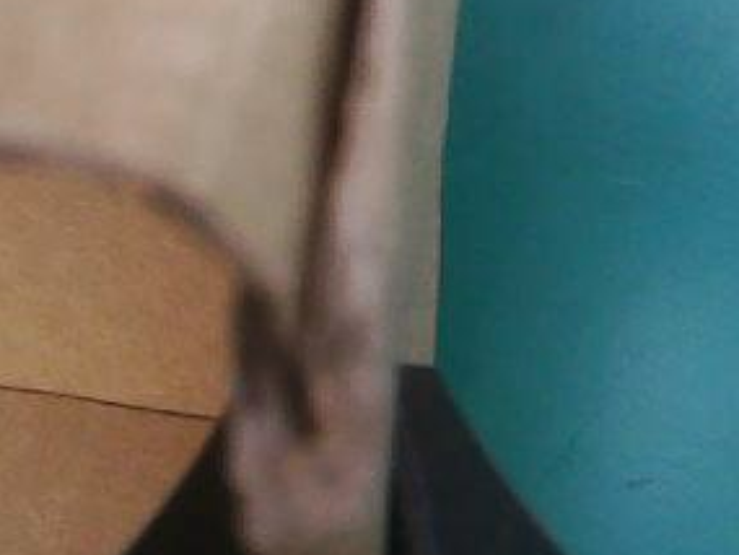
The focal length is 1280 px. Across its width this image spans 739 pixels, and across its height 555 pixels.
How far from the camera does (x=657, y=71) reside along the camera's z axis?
0.231 metres

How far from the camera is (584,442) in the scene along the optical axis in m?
0.250

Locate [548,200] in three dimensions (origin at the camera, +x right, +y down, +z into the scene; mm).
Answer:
(34, -14, 242)

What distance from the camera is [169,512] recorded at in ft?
0.305

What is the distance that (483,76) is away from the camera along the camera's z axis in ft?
0.788

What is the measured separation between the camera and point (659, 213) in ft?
0.777

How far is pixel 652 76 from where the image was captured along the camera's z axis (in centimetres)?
23.2

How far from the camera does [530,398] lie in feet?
0.824

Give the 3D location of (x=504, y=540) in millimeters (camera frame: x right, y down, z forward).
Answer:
(9, 18, 91)

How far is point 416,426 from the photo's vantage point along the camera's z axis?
10.6cm

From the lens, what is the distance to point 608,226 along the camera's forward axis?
0.240 metres
